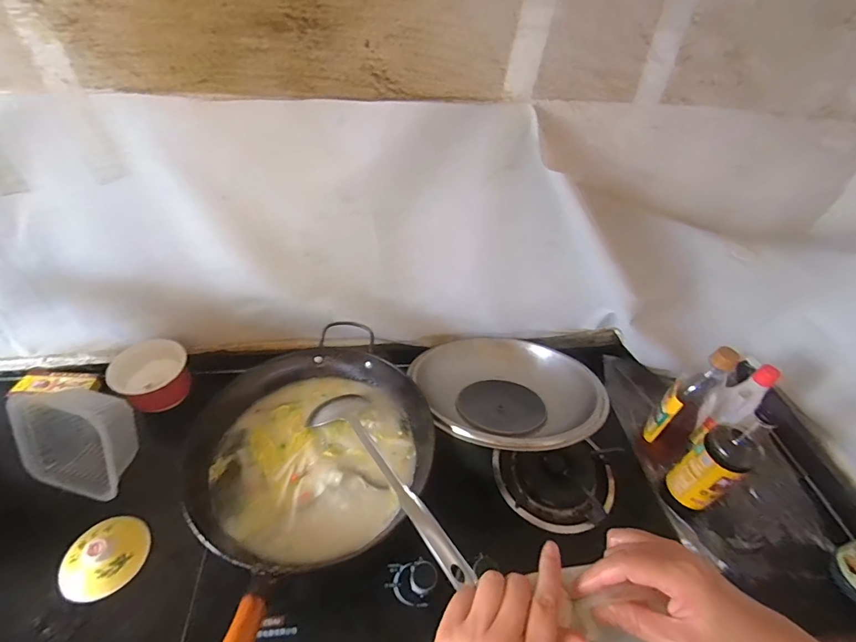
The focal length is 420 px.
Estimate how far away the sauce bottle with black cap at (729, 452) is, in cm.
65.7
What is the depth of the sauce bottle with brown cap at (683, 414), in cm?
73.2
